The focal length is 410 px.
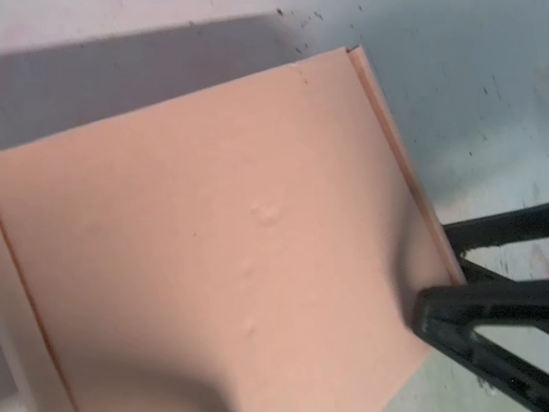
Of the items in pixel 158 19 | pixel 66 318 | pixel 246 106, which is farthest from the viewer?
pixel 158 19

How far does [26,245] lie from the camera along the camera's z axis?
77 millimetres

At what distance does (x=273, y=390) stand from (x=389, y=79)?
203 millimetres

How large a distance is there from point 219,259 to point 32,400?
56 millimetres

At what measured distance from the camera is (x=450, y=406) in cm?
26.8

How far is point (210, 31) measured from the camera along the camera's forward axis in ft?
0.616

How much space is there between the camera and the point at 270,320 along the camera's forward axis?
0.119 m

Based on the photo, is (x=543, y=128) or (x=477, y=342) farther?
(x=543, y=128)

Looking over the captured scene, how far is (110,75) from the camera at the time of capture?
5.97 inches

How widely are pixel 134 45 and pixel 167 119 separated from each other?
0.228 feet

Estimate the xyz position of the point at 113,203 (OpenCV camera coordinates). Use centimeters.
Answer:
(-3.9, 0.0, 9.3)

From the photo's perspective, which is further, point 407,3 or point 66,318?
point 407,3

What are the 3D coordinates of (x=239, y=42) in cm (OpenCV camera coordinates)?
(-1.8, -7.2, 19.8)

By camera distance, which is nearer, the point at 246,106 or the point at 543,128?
the point at 246,106

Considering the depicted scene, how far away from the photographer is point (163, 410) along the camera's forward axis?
0.090 meters

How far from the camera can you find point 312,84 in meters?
0.157

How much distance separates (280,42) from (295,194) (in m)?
0.107

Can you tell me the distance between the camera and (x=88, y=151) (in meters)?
0.092

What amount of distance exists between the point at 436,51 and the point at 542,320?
20.8cm

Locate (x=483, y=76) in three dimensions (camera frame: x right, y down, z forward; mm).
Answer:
(133, -83, 338)

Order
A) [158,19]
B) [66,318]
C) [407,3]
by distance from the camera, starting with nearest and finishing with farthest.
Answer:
1. [66,318]
2. [158,19]
3. [407,3]

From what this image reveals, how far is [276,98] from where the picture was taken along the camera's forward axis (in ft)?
0.468

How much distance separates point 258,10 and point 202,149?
11.9 centimetres
